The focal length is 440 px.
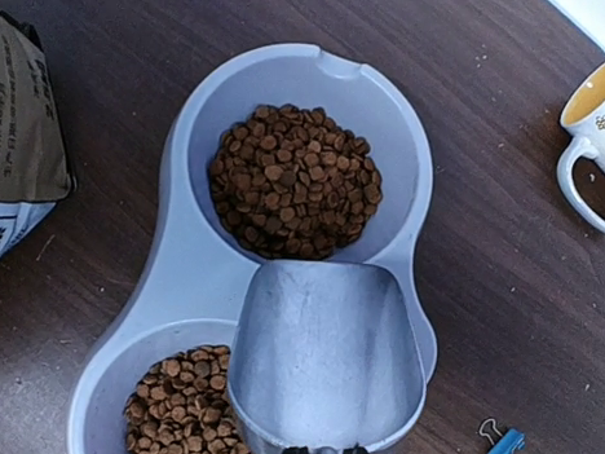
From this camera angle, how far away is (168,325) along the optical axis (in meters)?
0.188

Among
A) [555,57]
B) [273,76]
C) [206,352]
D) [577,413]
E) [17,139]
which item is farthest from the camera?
[555,57]

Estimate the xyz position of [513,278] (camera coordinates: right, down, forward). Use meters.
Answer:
(0.146, 0.036, 0.279)

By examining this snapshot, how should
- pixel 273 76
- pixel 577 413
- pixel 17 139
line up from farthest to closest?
pixel 577 413
pixel 273 76
pixel 17 139

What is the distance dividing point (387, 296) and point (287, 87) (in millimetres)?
169

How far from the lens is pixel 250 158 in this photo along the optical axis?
0.811 feet

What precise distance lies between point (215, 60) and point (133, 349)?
0.630 feet

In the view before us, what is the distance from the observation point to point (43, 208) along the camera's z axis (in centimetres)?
21.6

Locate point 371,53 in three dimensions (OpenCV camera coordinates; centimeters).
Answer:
(5.0, -12.6, 30.0)

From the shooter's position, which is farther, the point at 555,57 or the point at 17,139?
the point at 555,57

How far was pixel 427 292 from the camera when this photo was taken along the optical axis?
266 millimetres

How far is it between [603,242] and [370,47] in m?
0.245

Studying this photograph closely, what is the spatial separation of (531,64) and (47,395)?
0.441 metres

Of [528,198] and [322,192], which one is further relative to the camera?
[528,198]

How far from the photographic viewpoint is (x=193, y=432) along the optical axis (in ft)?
0.638

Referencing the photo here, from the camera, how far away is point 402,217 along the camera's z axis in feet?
0.733

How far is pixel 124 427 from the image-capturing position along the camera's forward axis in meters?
0.203

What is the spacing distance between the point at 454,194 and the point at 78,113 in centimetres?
25.6

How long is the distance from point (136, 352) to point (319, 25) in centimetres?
25.0

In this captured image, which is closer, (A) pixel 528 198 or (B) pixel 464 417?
(B) pixel 464 417

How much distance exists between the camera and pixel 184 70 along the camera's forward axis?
0.894 feet

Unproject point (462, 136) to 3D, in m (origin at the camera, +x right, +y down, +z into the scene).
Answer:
(0.115, -0.065, 0.297)

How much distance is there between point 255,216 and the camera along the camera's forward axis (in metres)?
0.238
